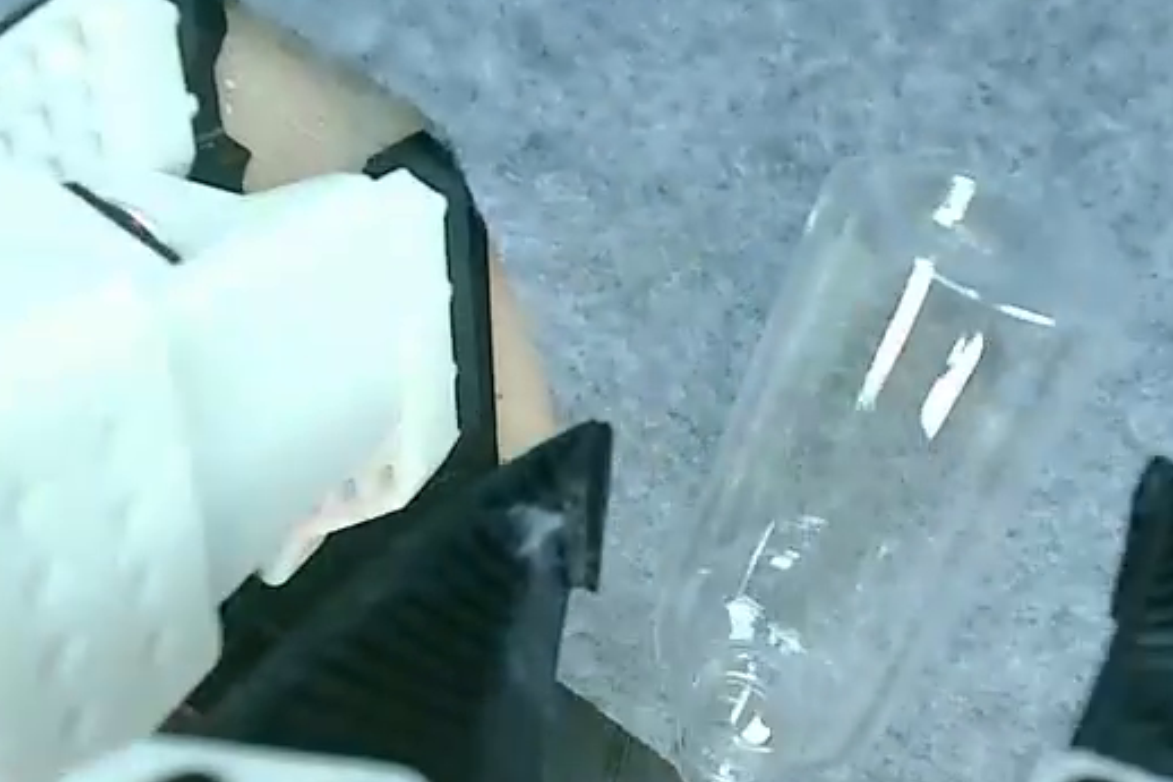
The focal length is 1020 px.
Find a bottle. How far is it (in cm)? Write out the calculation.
Location: (929, 350)
Endpoints: (724, 437), (989, 542)
Size in the image = √((989 − 724)² + (542 − 437)²) = 285 px
Actual size ≈ 4.8 cm
Depth = focal length × actual size / size in the image = 1020 × 4.8 / 285 = 17.2 cm
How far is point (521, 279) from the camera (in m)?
0.173
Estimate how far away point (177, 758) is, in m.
0.072
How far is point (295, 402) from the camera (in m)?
0.144
